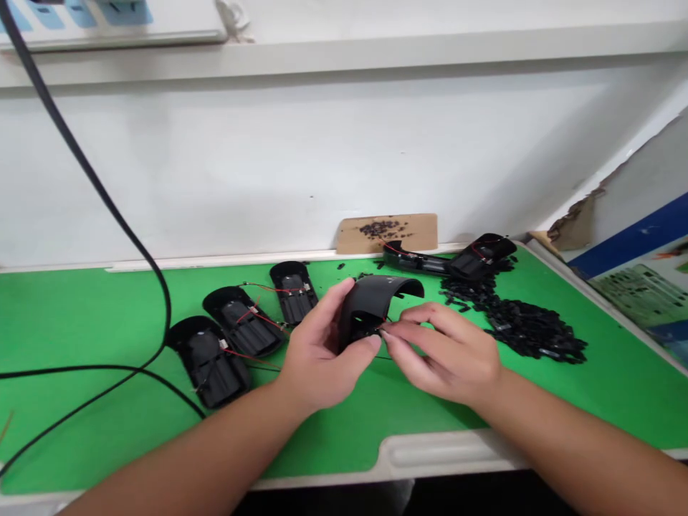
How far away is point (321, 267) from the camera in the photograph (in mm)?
420

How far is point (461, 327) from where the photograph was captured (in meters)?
0.189

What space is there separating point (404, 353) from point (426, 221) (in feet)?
1.008

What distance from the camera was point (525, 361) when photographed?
0.978 feet

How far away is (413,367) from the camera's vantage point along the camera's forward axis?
0.194 m

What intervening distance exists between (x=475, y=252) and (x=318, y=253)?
0.276 meters

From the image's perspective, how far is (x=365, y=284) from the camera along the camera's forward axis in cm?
18.6

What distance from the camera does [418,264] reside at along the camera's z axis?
0.425 m

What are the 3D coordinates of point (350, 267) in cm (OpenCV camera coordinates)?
(1.0, 2.4, 41.9)

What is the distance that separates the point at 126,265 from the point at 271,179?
0.363 m

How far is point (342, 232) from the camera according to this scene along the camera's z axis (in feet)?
1.356

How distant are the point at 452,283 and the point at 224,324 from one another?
358 mm

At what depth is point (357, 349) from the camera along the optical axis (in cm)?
18.5

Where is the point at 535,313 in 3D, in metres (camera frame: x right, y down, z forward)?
(0.266, 0.104, 0.346)

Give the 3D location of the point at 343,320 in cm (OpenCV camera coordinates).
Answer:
(-0.1, 6.9, 19.1)

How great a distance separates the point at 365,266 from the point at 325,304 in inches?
9.52

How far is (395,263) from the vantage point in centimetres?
40.2

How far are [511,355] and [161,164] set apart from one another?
21.60 inches
